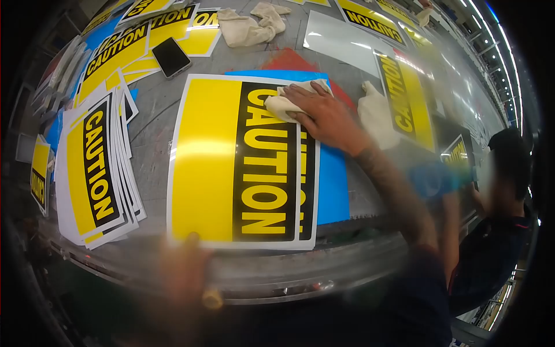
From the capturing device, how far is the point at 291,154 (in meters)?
0.34

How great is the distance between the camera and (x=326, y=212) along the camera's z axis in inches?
13.36

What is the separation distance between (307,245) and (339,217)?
0.287ft

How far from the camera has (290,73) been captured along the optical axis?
364mm

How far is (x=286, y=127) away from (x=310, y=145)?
61mm

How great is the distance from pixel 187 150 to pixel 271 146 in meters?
0.16

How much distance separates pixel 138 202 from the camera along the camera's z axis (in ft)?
0.97

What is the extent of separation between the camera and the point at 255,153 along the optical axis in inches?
12.98

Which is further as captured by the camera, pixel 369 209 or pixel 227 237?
pixel 369 209

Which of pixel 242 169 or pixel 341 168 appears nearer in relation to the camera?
pixel 242 169

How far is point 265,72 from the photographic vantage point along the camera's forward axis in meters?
0.36

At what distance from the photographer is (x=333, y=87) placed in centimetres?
37.7

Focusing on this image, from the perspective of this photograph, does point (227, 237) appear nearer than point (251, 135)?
Yes

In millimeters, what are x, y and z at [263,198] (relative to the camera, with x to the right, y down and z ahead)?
(-16, 43, 323)

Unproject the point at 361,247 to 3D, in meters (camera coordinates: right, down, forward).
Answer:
(0.203, 0.165, 0.342)

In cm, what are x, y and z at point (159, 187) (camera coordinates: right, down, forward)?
(-23.2, 2.6, 31.1)

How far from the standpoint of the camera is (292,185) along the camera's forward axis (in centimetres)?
33.3

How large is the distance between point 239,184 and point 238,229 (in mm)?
82

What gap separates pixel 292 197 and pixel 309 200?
1.40 inches

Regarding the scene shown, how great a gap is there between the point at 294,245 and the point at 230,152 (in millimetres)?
214

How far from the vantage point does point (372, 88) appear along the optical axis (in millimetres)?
355
